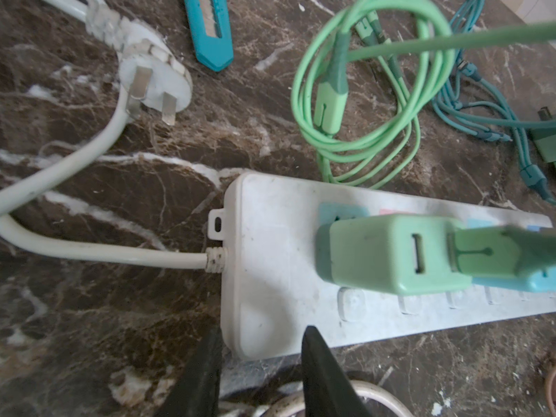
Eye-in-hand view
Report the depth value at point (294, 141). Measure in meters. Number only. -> 0.162
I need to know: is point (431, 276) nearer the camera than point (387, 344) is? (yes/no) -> Yes.
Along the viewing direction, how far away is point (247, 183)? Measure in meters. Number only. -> 0.107
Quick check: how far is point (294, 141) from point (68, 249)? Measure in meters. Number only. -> 0.134
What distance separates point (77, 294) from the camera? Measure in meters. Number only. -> 0.096
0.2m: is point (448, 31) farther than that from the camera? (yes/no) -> No.
